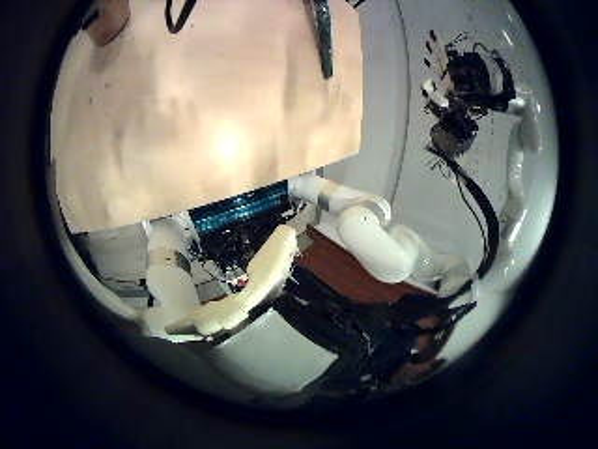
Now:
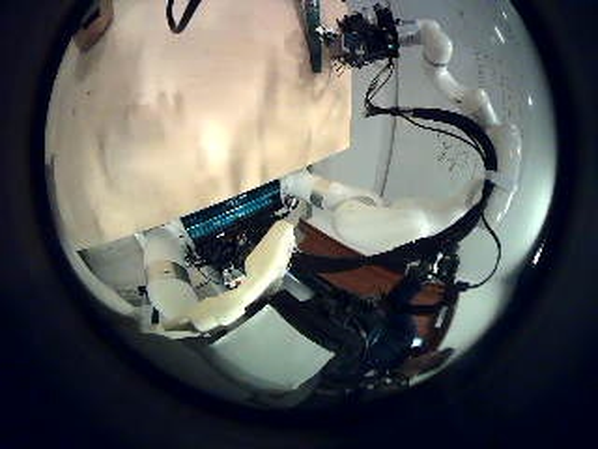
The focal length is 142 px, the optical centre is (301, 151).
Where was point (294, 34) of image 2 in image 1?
[306, 40]
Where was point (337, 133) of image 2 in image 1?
[348, 136]
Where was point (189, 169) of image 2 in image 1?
[201, 164]
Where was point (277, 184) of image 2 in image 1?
[285, 184]
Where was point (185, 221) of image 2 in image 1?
[192, 214]
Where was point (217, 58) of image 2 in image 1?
[232, 61]
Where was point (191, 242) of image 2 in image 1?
[197, 236]
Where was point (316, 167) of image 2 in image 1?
[327, 168]
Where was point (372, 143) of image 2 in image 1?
[384, 150]
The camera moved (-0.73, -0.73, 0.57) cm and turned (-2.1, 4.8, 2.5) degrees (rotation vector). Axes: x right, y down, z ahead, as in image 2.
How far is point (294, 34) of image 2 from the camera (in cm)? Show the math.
In image 1: (306, 40)
Lens distortion: too large to triangulate
Estimated depth ≈ 33.5 cm
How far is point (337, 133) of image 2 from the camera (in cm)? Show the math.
In image 1: (348, 136)
Lens distortion: small
Corrected for the turn = (348, 136) rotated by (2.1, -4.8, -2.5) degrees = (335, 129)
Parallax in y = 129 - 133 = -4 px, too small to triangulate
Estimated depth ≈ 61.5 cm
